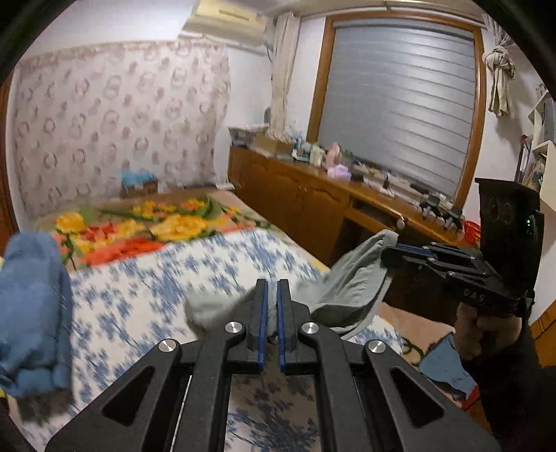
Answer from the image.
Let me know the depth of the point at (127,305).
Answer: Around 285 mm
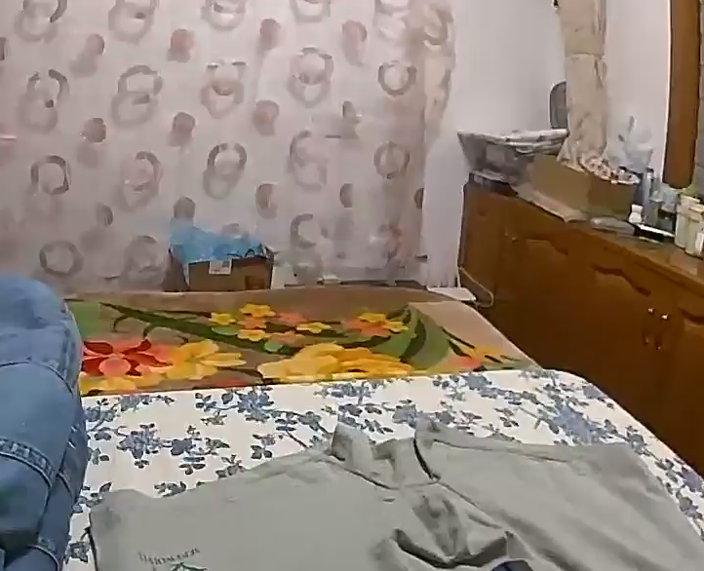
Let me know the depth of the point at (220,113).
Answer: Around 1998 mm
